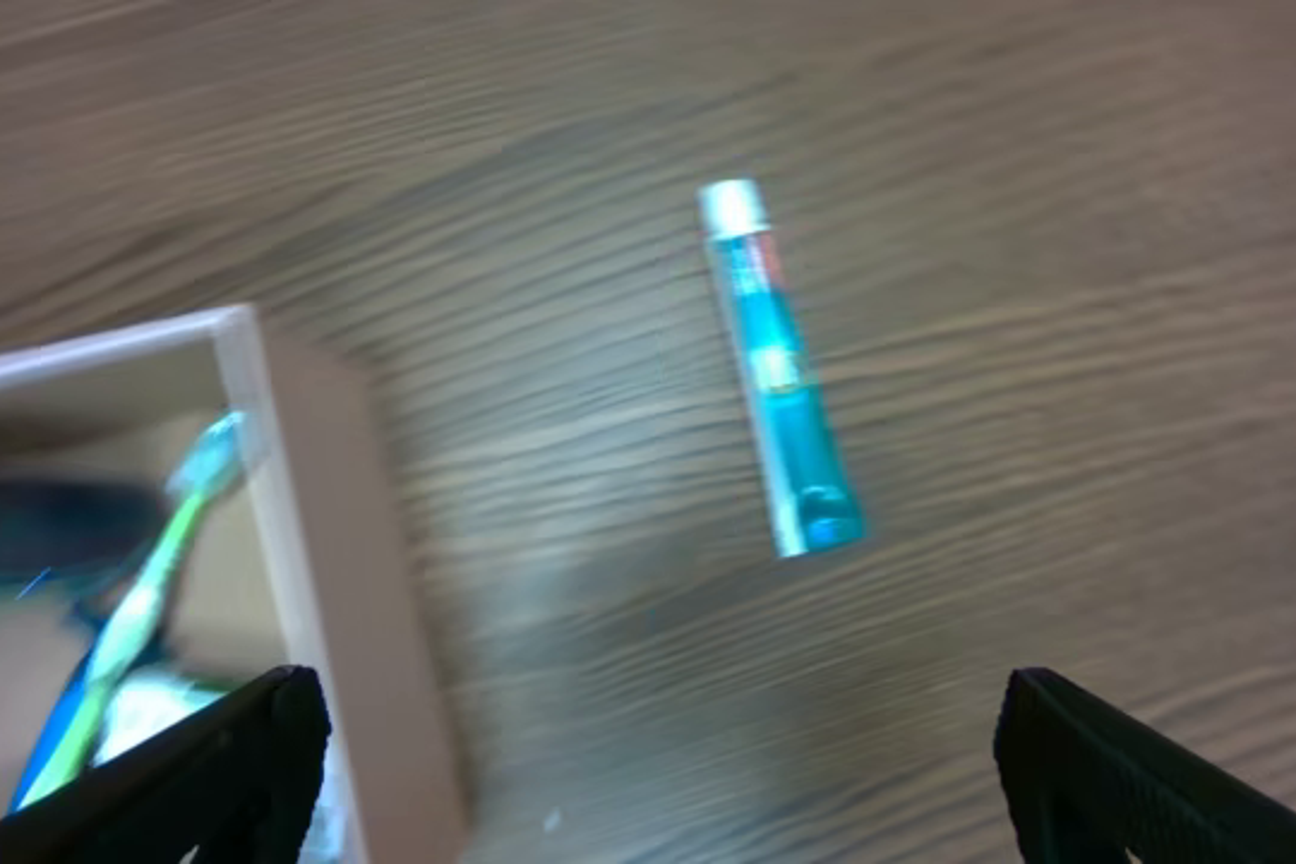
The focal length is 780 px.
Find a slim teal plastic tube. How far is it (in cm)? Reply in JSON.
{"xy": [776, 373], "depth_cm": 29.6}
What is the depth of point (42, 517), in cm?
24.1
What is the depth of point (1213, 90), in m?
0.329
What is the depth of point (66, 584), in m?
0.270
